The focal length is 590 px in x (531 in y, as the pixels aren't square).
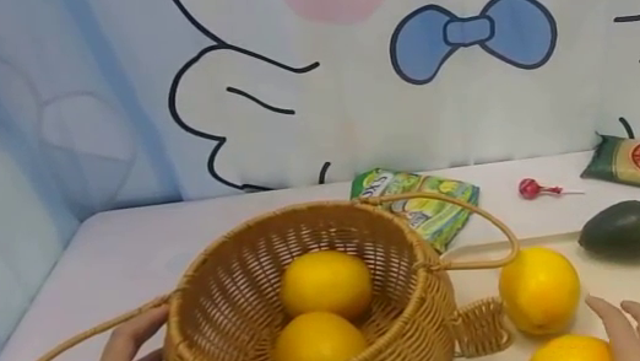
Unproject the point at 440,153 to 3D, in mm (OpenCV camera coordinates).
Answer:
(156, -38, 770)

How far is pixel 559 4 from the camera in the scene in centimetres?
62.0

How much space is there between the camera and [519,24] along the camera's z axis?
0.65 m

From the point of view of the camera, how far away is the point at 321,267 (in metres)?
0.58

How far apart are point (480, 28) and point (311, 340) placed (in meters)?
0.42

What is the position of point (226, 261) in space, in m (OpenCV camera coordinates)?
(-0.082, 0.081, 0.585)

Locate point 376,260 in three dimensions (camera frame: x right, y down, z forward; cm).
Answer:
(5.8, 9.0, 62.4)

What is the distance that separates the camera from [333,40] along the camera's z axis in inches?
26.14

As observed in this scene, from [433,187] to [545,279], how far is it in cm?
23.5

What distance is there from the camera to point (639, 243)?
1.883 feet

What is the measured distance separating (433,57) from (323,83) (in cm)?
13.4

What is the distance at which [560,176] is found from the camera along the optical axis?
71.9 centimetres

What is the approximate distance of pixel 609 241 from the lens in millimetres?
589

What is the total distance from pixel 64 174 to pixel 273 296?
13.91 inches

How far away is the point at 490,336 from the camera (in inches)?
18.70

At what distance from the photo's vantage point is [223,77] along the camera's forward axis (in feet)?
2.47
